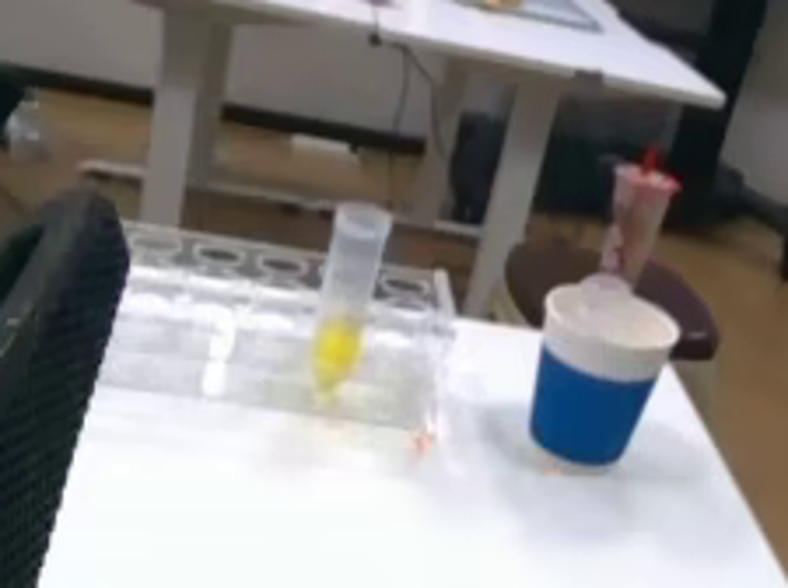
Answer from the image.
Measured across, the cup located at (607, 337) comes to 0.07 m.
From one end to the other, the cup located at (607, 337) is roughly 0.11 m.
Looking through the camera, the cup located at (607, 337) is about 0.63 m away.
